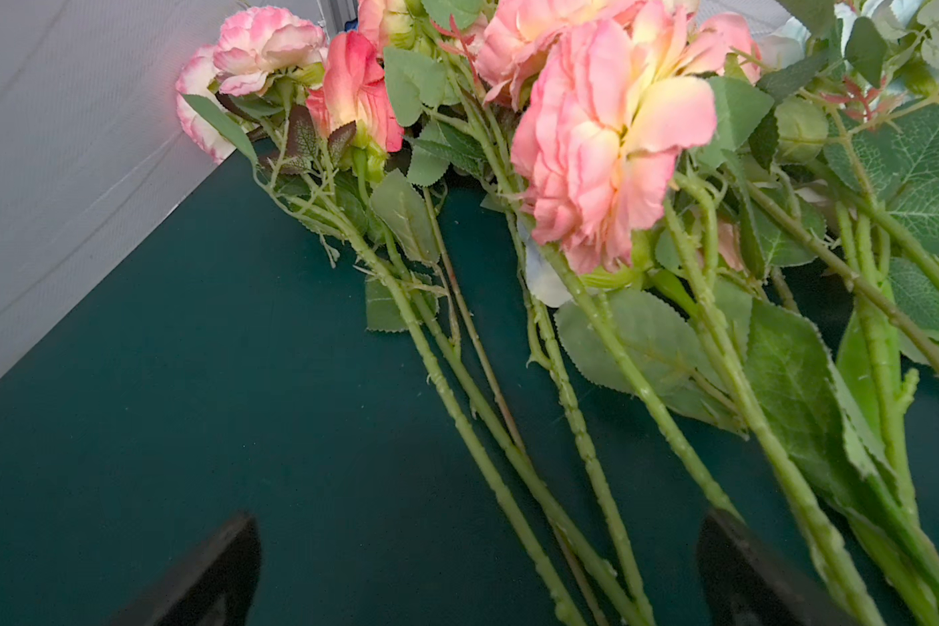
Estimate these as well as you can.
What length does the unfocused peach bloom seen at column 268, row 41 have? 2.2 inches
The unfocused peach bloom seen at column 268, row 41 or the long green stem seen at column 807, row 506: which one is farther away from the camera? the unfocused peach bloom
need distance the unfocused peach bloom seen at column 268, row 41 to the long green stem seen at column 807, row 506 11.9 inches
